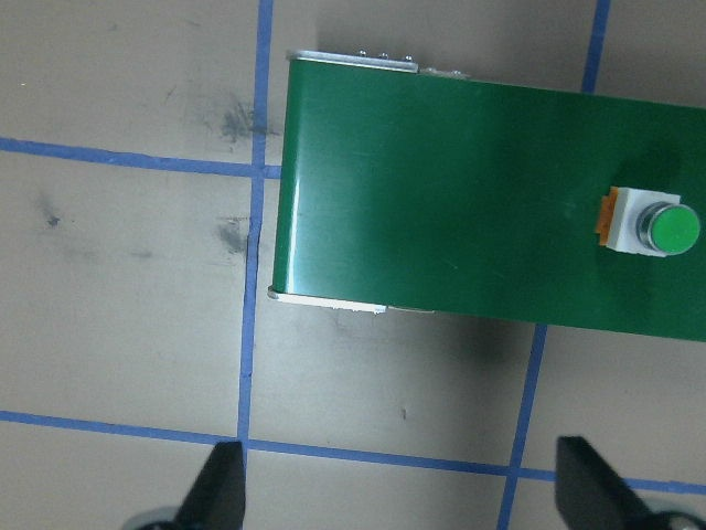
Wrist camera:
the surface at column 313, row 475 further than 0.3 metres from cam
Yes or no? yes
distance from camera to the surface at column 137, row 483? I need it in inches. approximately 18.1 inches
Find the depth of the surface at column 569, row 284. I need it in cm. approximately 33.7 centimetres
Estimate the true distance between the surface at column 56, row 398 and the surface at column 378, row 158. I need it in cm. approximately 35.3 centimetres
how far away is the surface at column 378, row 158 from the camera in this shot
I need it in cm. approximately 32.4 centimetres
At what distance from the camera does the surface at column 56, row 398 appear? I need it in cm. approximately 44.4 centimetres
